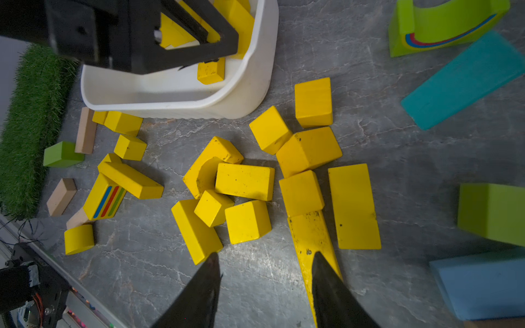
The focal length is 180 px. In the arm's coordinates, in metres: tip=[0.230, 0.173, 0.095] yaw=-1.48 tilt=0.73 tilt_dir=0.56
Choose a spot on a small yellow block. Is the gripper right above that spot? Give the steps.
Small yellow block: pixel (247, 216)
Going straight down, the gripper lands at: (295, 236)
Offset right in the picture ~ -0.038 m
Offset up in the picture ~ 0.014 m
Picture right, in the arm's axes = (cos(yaw), sin(yaw)) = (cos(-1.48), sin(-1.48)) = (0.091, -0.996)
Picture up, in the arm's axes = (-sin(yaw), cos(yaw)) = (0.996, 0.091)
Move = offset right * picture right + offset up * picture up = -0.038 * (0.091, -0.996) + 0.014 * (0.996, 0.091) = (0.010, 0.039) m
Goal = tip + move = (0.230, 0.173) + (0.010, 0.039) = (0.240, 0.212) m
Length of the move = sqrt(0.010**2 + 0.039**2) = 0.040 m
Lined up (within 0.02 m)? 0.040 >= 0.02, so no
